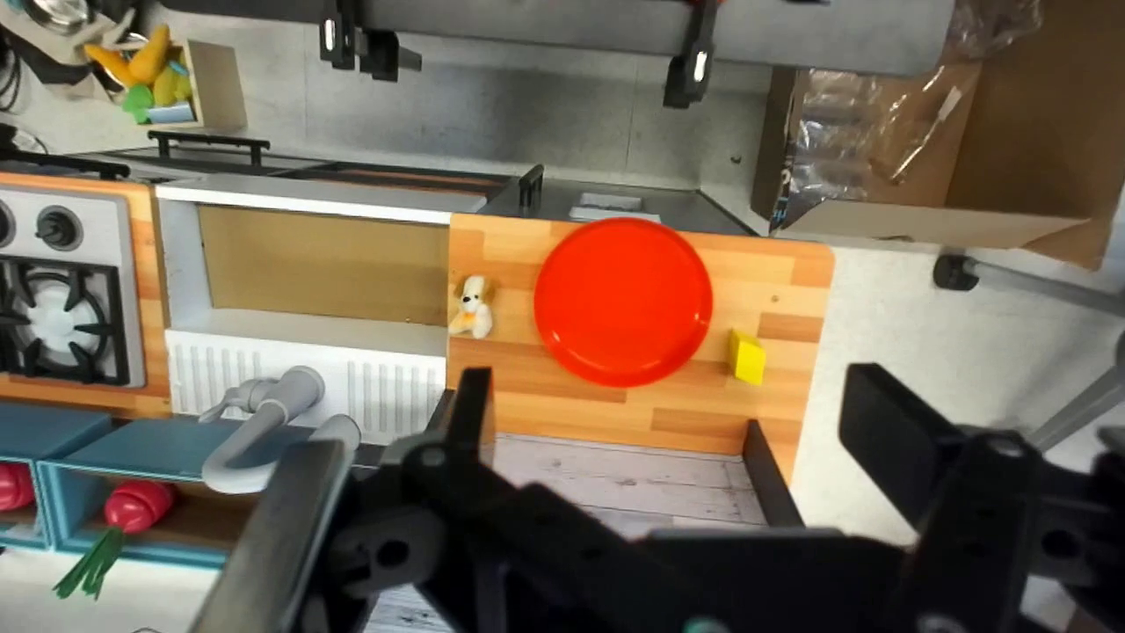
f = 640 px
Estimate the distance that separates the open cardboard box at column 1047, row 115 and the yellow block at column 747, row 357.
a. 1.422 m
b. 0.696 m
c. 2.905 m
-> b.
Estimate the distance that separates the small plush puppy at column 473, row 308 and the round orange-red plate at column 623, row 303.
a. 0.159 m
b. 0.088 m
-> a.
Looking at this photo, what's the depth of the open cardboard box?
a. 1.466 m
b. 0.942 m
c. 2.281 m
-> b.
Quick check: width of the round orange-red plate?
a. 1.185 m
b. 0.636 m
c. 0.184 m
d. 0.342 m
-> c.
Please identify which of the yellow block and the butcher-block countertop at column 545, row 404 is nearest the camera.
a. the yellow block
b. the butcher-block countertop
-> a.
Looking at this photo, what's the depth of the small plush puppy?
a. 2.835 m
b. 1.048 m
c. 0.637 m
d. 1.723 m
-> c.
